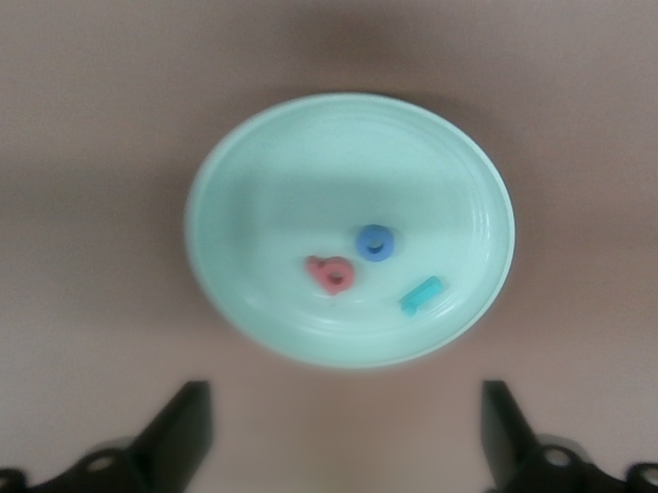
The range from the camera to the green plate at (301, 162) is 28.1 centimeters.
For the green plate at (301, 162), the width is 19.7 centimeters.
